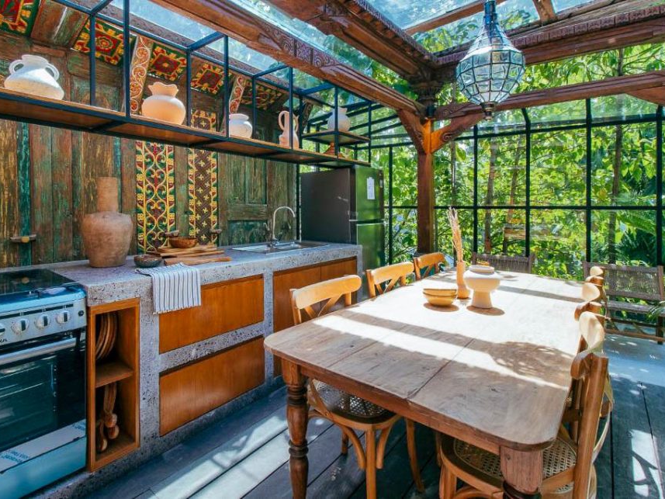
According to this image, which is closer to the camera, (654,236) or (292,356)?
(292,356)

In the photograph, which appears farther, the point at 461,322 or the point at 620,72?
the point at 620,72

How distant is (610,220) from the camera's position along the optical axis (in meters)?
4.64

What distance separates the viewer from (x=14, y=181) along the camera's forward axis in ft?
7.39

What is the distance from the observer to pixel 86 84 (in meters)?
2.55

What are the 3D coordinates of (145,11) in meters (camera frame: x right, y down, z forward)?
(-1.29, -1.64, 2.59)

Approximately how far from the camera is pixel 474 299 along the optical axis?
2.04 meters

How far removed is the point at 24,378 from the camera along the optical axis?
1499mm

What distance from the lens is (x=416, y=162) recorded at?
5.20 m

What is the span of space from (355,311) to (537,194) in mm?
4335

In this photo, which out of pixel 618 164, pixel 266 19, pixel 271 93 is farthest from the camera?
pixel 618 164

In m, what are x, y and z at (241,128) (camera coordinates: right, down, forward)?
(-0.67, -0.89, 2.78)

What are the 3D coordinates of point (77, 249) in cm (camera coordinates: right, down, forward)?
(-172, 0, 254)

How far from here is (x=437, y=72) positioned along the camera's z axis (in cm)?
368

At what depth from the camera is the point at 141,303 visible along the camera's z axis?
191 centimetres

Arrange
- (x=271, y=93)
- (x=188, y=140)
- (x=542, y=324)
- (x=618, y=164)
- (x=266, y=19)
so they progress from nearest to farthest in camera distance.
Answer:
1. (x=542, y=324)
2. (x=266, y=19)
3. (x=188, y=140)
4. (x=271, y=93)
5. (x=618, y=164)

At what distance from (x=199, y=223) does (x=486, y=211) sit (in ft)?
11.0

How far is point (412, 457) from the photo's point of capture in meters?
1.66

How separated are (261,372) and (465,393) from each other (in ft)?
5.92

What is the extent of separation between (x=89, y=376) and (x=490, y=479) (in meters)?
1.71

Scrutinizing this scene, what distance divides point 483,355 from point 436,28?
3109 millimetres

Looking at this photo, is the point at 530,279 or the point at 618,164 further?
the point at 618,164

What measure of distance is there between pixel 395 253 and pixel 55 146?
428 centimetres
